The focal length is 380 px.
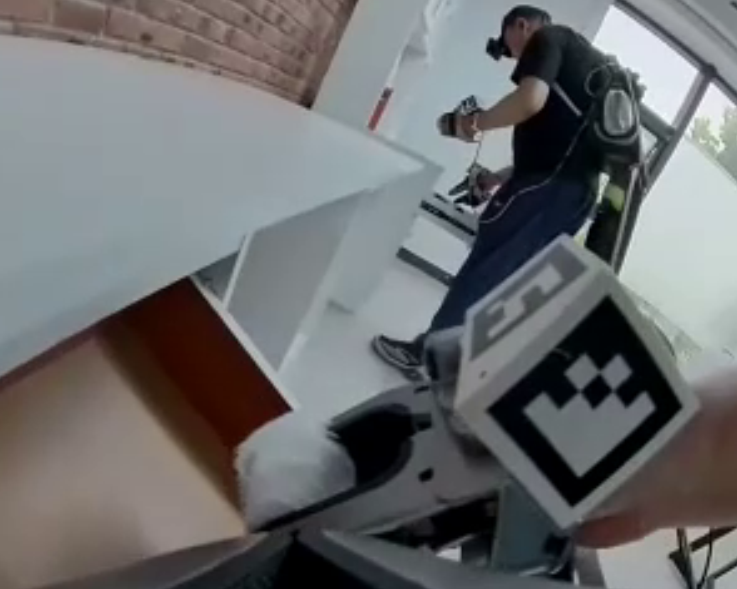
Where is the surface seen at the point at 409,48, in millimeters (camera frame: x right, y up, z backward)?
(250, 1303, -1898)

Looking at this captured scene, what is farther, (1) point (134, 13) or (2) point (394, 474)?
(1) point (134, 13)

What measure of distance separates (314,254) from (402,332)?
1239 mm

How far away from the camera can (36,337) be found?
0.11 m

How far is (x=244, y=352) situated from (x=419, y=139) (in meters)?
2.73

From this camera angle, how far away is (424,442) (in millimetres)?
140

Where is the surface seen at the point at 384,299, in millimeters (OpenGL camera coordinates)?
(97, -28, -2256)

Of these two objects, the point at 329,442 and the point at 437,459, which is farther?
the point at 329,442

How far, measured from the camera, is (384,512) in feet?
0.43

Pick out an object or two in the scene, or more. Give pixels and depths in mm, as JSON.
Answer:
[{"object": "wad", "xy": [294, 459], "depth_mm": 179}, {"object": "drawer", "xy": [16, 464], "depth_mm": 166}]

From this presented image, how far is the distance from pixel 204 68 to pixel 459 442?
1.10m

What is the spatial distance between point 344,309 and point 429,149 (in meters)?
1.53

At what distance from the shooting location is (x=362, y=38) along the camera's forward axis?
1.43 metres

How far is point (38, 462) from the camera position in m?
0.18

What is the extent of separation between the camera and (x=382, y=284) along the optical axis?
2420 millimetres

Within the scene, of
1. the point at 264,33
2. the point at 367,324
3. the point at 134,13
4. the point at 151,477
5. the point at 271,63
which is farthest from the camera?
the point at 367,324

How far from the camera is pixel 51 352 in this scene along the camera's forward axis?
0.23m

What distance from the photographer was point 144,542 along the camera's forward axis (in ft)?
0.70
